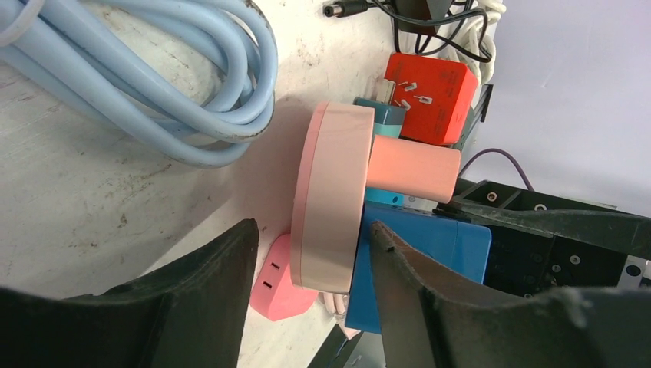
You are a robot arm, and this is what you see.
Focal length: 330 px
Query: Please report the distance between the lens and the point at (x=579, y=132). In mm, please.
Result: 663 mm
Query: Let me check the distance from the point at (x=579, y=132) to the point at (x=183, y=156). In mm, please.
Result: 795 mm
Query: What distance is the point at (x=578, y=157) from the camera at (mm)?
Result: 693 mm
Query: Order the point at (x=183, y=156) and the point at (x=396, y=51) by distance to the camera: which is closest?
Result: the point at (x=183, y=156)
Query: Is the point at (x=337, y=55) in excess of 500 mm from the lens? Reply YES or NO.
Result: NO
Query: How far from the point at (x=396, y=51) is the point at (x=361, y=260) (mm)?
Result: 184 mm
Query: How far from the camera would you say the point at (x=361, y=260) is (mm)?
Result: 152 mm
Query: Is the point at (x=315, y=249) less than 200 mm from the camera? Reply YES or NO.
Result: YES
